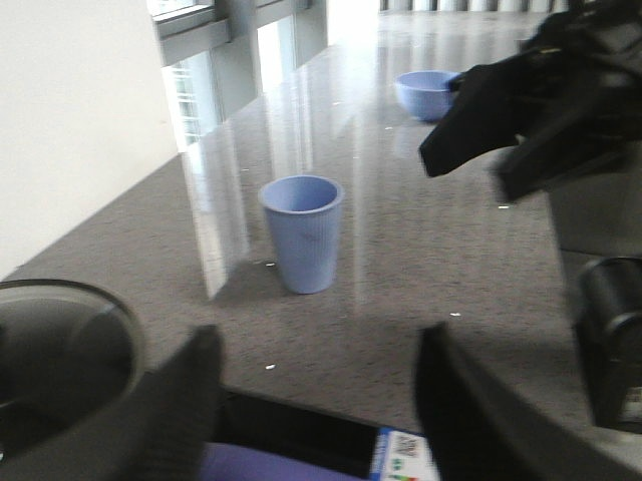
farther from viewpoint the pale-blue ribbed cup at [302, 233] vs the blue bowl at [426, 92]: The blue bowl
the blue bowl at [426, 92] to the pale-blue ribbed cup at [302, 233] dist: 54.2 centimetres
the pale-blue ribbed cup at [302, 233] longest visible dimension: 12.7 centimetres
grip width for the pale-blue ribbed cup at [302, 233]: 7.1 centimetres
